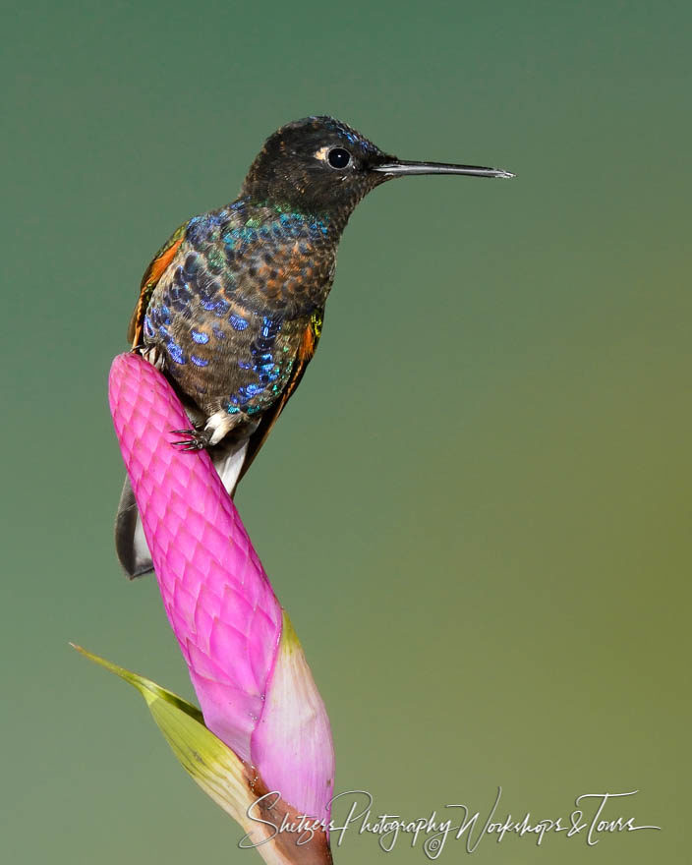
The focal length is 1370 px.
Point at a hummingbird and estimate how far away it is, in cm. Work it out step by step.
Location: (253, 293)
Edge pixels: (119, 556), (343, 124)
Span in the image = sqrt((343 - 119)^2 + (556 - 124)^2) = 487 px
Real span ≈ 6.8 cm
Distance from the camera = focal length * real span / span in the image = 1370 * 6.8 / 487 = 19.1 cm
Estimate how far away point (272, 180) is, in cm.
19.2
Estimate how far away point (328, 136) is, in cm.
19.0
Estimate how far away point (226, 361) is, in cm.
19.0
